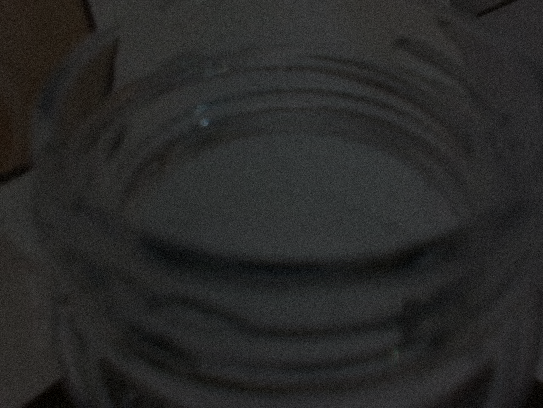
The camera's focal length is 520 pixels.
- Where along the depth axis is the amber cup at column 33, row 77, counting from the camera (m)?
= 0.21
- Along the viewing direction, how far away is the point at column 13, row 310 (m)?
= 0.20
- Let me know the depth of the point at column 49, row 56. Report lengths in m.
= 0.21
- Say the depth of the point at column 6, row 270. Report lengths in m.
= 0.20
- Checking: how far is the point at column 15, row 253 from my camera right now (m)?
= 0.20
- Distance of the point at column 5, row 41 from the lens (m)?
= 0.20
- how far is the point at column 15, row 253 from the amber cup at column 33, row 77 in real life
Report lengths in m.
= 0.07
